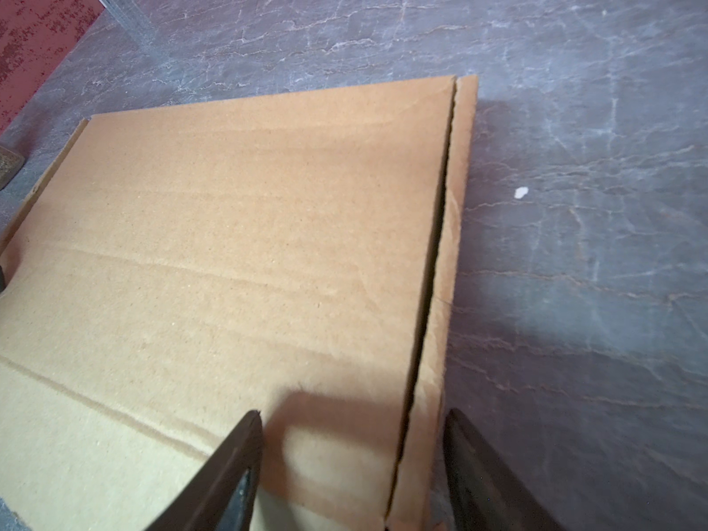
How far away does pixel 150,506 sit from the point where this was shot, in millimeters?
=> About 99 millimeters from the camera.
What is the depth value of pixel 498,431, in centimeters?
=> 12.4 centimeters or so.
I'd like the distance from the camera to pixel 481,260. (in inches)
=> 5.9 inches.
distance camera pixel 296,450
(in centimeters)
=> 9.2 centimeters, roughly.
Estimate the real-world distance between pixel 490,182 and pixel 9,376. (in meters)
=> About 0.263 meters.
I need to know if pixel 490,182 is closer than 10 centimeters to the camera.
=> No
